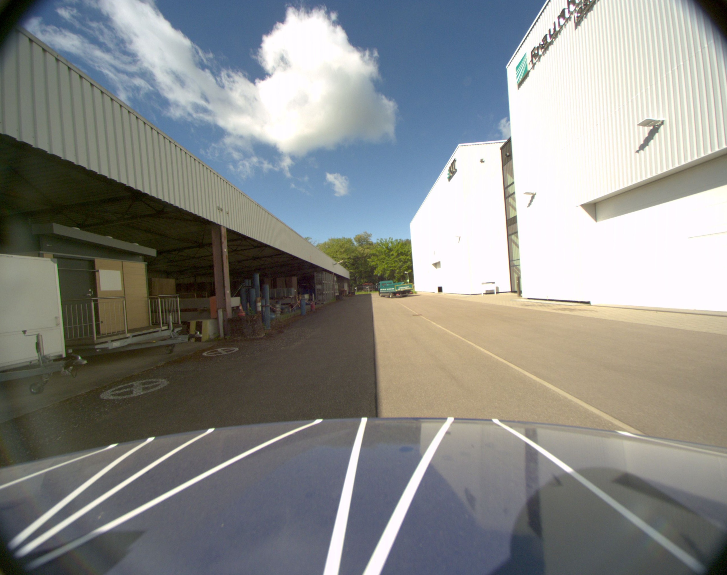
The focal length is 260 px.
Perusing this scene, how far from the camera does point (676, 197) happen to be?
8.19 m

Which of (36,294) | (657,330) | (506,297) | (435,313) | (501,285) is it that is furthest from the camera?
(501,285)

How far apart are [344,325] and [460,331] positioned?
5.02m

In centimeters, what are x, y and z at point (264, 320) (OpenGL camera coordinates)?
(-402, -121, -1018)

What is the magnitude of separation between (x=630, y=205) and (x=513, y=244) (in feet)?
48.7

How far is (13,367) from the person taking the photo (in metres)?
4.30

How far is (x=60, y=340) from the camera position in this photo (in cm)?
498

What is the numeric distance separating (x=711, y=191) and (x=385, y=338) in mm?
10354

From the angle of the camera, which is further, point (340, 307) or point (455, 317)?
point (340, 307)

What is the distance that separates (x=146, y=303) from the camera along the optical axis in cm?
783

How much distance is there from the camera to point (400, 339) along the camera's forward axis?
823 centimetres

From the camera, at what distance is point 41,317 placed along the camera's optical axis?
185 inches

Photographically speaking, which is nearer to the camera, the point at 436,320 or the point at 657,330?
the point at 657,330

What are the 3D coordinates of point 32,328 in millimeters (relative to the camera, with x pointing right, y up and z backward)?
(-5927, -680, -4546)

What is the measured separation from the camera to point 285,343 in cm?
817

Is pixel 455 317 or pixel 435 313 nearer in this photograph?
pixel 455 317

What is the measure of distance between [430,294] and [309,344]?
2770 cm

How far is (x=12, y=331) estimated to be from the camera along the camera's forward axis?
4325mm

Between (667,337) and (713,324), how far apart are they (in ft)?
7.26

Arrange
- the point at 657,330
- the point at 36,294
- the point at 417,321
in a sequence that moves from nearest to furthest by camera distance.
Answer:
the point at 36,294 → the point at 657,330 → the point at 417,321

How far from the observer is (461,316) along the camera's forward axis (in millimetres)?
12650

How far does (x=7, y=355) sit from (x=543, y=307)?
1680cm

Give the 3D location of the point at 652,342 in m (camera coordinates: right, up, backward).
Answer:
(6.42, -1.16, -5.69)
